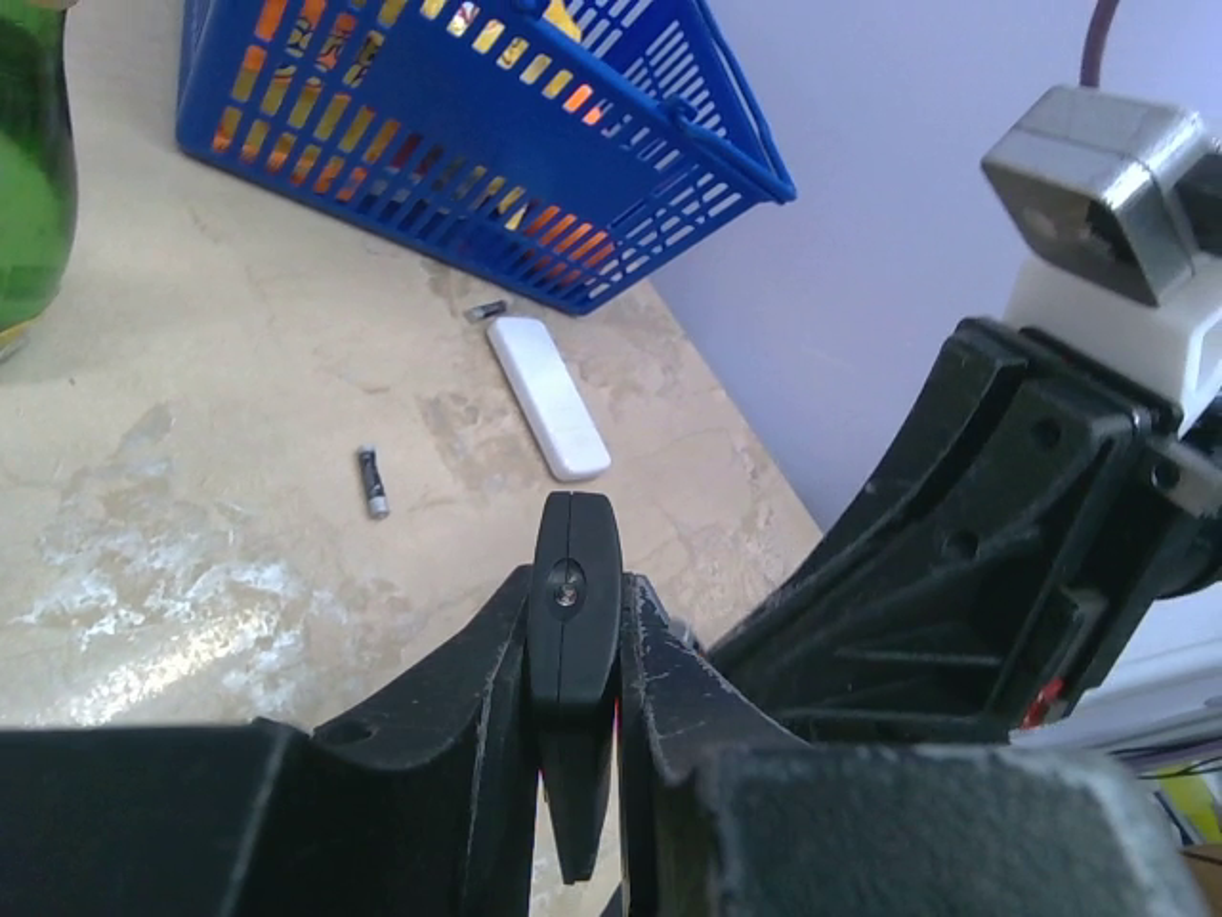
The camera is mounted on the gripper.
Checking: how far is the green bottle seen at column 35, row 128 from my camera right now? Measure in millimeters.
Maybe 236mm.

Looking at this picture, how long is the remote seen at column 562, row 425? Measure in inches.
That's around 5.3in.

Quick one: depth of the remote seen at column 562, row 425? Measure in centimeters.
The depth is 53.9cm.

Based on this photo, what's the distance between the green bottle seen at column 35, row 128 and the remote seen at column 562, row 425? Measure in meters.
Estimated: 0.345m.

